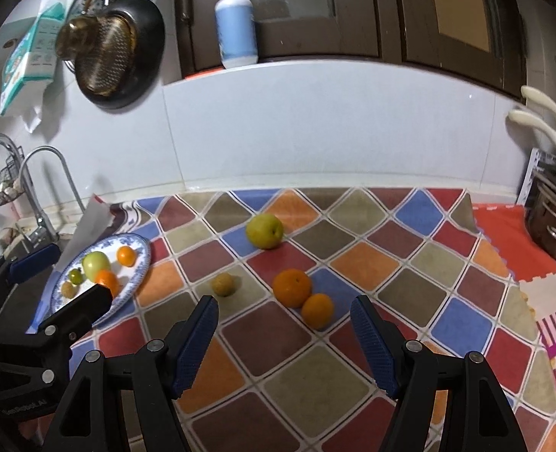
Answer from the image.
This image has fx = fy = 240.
Between the spot at pixel (359,122) and the spot at pixel (203,326), the one closer to the camera is the spot at pixel (203,326).
Between the spot at pixel (469,285) and the spot at pixel (368,119), the one closer to the camera is the spot at pixel (469,285).
Between the spot at pixel (233,76) and the spot at pixel (157,308), the one closer to the camera is the spot at pixel (157,308).
Taking depth into account, the spot at pixel (442,247) and the spot at pixel (469,285) are 3.0 inches apart.
Measured from the camera, the spot at pixel (442,247) is 11.1 inches away.
The vector from the spot at pixel (203,326) to the spot at pixel (359,122) has a length of 13.5 inches.
Measured point to point, the spot at pixel (157,308) and the spot at pixel (233,76) are 13.3 inches apart.
